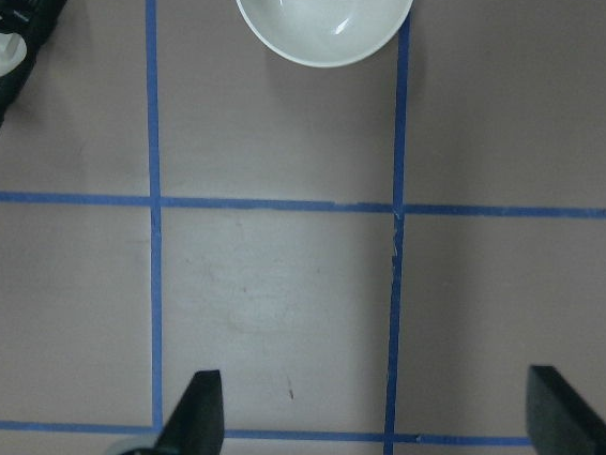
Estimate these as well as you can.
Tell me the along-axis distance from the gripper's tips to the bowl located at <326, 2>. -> 33.0 centimetres
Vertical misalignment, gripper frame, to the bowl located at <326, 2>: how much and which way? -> Up by 20.6 centimetres
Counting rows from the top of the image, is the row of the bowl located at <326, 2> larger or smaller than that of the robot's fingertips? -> Smaller
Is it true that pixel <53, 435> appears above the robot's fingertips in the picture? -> No
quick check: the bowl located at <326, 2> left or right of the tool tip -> Left
